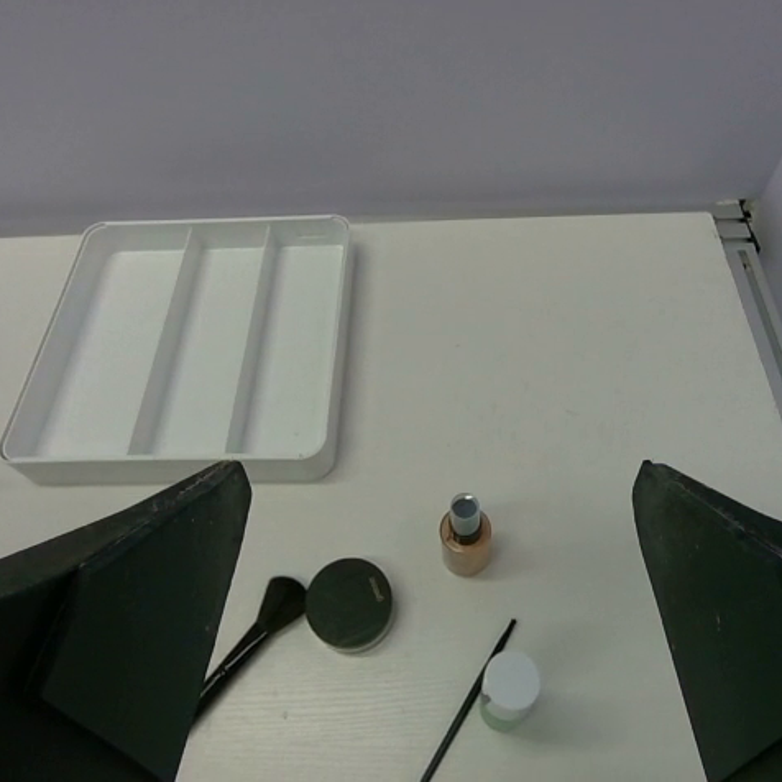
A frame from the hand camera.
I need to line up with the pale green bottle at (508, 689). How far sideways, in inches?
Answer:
Right 1.5 inches
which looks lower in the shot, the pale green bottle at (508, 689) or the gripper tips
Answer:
The pale green bottle at (508, 689)
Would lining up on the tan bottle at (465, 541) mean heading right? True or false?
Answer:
True
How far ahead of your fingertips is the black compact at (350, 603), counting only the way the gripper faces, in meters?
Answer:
0.100 meters
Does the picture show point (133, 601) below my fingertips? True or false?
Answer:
True
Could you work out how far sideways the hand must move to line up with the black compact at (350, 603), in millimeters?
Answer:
Left 61 millimeters
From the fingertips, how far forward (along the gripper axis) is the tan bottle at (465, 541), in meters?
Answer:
0.127 meters
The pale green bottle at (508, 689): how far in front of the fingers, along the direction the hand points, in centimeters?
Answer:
1.9 centimeters
